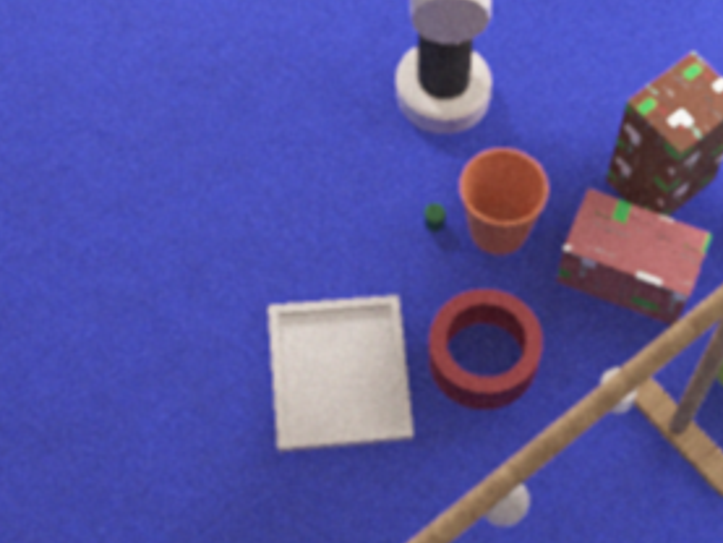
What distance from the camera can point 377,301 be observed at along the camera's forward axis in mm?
1391

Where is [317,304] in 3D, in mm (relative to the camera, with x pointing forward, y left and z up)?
(1391, 40, -32)

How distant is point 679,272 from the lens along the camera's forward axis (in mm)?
1329

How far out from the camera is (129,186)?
146.5 cm

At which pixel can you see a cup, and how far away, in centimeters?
(502,199), 143.8 centimeters

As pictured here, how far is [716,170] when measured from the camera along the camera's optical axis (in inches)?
56.39

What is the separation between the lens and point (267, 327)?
1395 mm

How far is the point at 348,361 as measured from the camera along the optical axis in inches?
54.10

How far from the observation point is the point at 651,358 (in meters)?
0.99

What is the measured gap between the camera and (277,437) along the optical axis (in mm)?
1333

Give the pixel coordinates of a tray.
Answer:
(340, 374)
